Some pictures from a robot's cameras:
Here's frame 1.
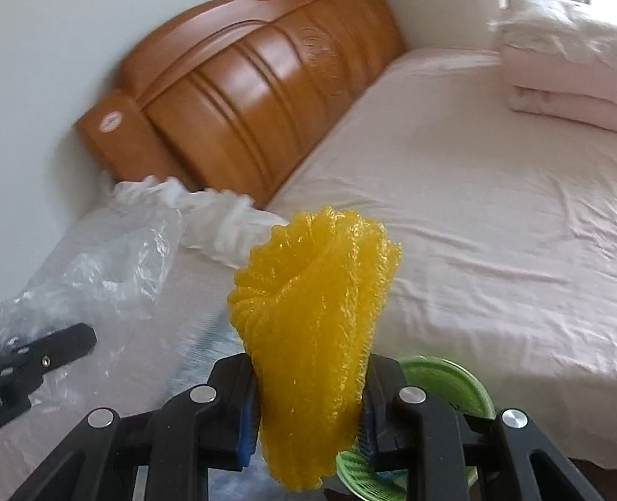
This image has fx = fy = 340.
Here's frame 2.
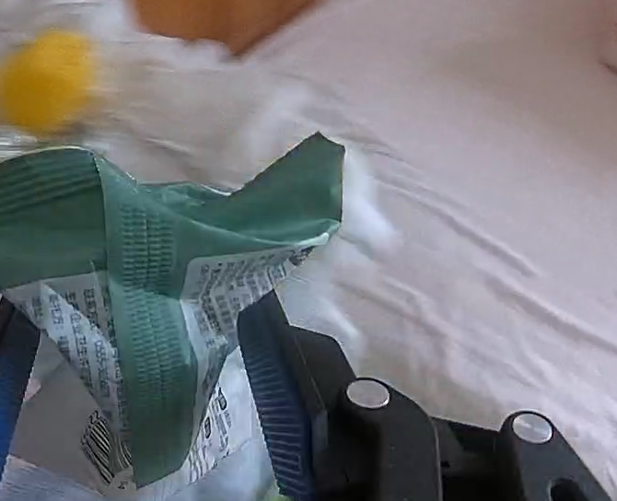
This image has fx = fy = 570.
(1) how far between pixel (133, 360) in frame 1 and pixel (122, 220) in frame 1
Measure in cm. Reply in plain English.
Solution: I'd say 33.1 centimetres.
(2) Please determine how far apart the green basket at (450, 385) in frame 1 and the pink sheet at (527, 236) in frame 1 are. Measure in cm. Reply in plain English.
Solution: I'd say 36.9 centimetres.
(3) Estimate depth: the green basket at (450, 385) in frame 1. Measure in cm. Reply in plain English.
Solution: 53.9 centimetres or so.
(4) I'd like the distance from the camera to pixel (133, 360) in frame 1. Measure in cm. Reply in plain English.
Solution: 35.6 centimetres, roughly.
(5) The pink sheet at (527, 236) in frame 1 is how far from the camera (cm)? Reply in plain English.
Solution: Roughly 63.8 centimetres from the viewpoint.
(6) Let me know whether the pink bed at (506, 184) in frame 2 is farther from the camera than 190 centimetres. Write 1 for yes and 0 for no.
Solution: 0
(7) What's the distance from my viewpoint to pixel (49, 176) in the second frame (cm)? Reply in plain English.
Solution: That's 9.5 centimetres.
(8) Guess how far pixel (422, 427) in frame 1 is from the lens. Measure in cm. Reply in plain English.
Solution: About 6.6 centimetres from the camera.
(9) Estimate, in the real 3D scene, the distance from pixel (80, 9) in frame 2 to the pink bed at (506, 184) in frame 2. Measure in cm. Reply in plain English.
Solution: Somewhere around 65.5 centimetres.
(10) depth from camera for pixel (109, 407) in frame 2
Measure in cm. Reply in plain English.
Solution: 9.9 centimetres, roughly.
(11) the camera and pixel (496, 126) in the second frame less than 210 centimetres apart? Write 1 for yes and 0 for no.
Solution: 1
